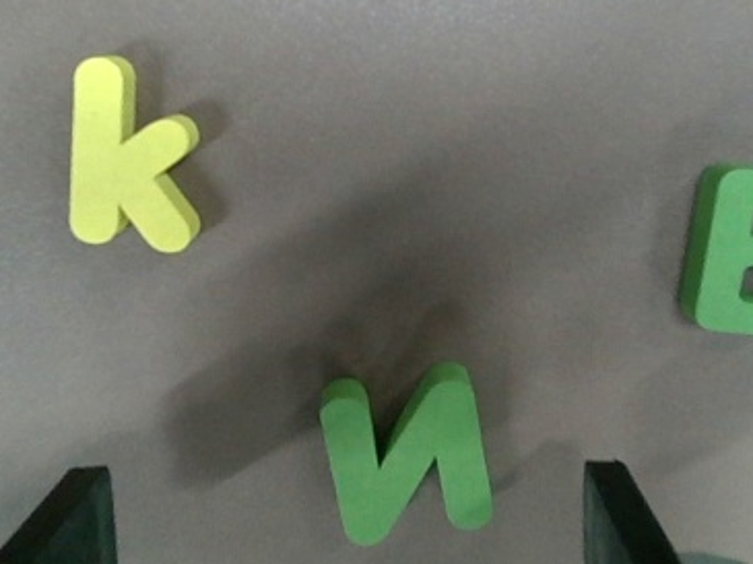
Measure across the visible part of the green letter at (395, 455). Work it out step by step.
Real size: about 2.9 cm
Opposite edges: (332, 465), (480, 442)
Apparent size = sqrt((480 - 332)^2 + (465 - 442)^2) = 150 px
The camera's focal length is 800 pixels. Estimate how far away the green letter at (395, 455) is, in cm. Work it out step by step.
Distance from the camera = focal length * real size / apparent size = 800 * 2.9 / 150 = 15.5 cm
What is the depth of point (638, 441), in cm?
16.0
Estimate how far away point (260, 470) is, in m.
0.160
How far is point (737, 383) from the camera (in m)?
0.158
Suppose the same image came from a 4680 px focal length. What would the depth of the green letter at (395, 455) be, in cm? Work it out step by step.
Distance from the camera = focal length * real size / apparent size = 4680 * 2.9 / 150 = 90.5 cm
